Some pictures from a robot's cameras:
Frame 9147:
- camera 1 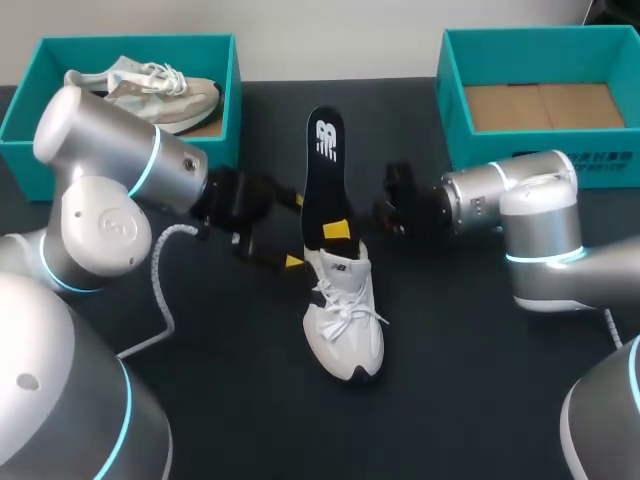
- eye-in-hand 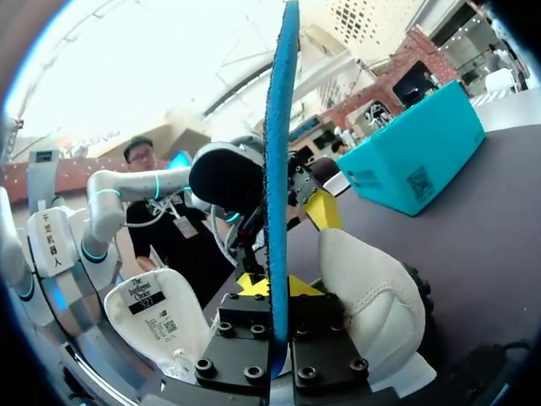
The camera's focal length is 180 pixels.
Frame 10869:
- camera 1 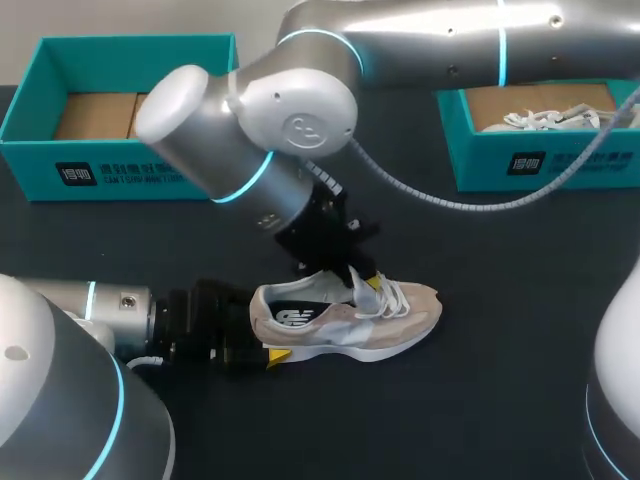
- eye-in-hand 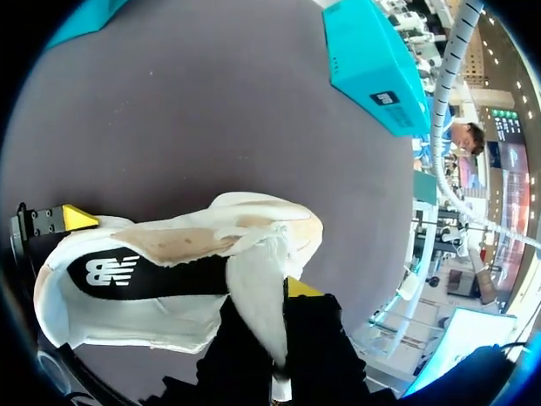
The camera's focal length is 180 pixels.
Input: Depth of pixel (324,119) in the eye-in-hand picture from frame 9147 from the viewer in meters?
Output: 6.14
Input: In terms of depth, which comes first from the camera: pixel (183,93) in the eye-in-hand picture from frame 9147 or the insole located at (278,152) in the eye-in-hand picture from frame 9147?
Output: insole located at (278,152) in the eye-in-hand picture from frame 9147
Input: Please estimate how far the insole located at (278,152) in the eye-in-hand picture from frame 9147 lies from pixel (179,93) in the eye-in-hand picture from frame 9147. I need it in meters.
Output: 6.66
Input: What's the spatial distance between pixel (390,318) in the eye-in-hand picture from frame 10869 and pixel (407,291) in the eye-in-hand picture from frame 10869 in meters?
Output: 2.14
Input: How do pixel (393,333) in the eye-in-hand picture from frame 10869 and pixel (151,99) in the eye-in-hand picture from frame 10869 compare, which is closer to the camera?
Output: pixel (151,99) in the eye-in-hand picture from frame 10869
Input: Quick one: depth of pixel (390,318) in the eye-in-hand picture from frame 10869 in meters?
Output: 2.35
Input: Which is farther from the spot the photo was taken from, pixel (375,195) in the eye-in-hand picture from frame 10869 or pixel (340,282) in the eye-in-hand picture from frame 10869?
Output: pixel (375,195) in the eye-in-hand picture from frame 10869
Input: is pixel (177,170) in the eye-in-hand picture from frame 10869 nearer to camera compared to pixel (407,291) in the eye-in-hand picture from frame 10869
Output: yes
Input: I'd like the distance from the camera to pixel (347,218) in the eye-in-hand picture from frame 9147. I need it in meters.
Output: 0.46
